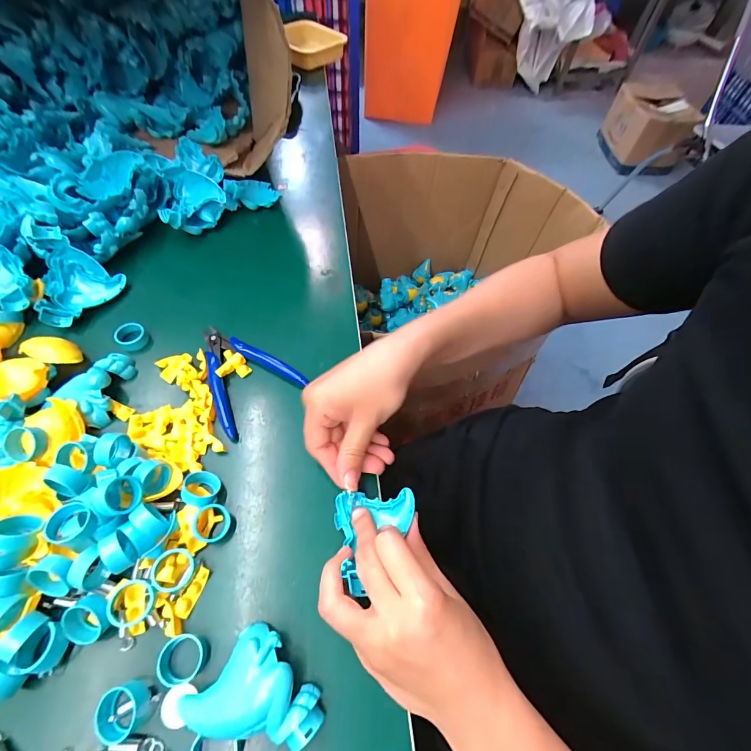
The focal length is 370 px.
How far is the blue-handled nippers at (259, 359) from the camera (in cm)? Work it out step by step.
Edges: (209, 330), (235, 443)
Actual size: about 10.6 cm
Size in the image = sqrt((235 - 209)^2 + (443 - 330)^2) = 116 px
Distance from the camera = focal length * actual size / size in the image = 370 * 10.6 / 116 = 33.8 cm
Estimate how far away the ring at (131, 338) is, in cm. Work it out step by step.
Edges: (113, 337), (149, 337)
Actual size: about 3.4 cm
Size in the image = 149 - 113 = 36 px
Distance from the camera = focal length * actual size / size in the image = 370 * 3.4 / 36 = 34.9 cm
